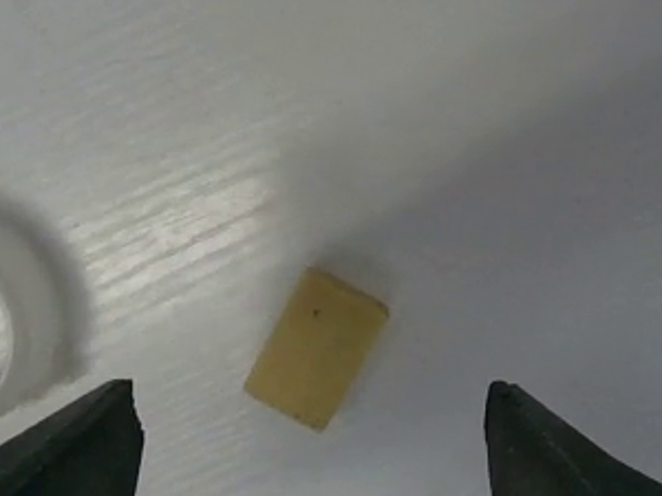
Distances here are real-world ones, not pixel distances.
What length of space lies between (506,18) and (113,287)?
112 millimetres

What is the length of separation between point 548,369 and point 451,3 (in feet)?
0.29

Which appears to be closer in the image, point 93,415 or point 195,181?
point 93,415

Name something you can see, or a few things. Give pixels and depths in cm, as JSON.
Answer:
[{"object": "tan block", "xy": [316, 347], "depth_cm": 19.8}]

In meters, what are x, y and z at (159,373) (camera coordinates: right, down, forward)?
(-0.042, 0.031, 0.214)

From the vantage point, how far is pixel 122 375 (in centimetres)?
21.5

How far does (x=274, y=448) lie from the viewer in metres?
0.21

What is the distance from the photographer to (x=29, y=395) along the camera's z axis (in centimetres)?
21.1

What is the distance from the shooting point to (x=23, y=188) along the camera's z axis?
211mm

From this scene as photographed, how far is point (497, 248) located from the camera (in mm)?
202

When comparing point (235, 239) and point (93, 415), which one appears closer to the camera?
point (93, 415)

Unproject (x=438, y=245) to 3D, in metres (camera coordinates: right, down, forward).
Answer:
(0.025, 0.000, 0.203)

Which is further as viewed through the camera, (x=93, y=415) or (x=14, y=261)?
(x=14, y=261)

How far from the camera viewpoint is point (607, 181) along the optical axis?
197 millimetres

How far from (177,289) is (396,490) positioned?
0.07m

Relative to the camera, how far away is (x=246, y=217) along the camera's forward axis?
0.679 ft

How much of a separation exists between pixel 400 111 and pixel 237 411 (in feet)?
0.27

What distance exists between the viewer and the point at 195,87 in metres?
0.20
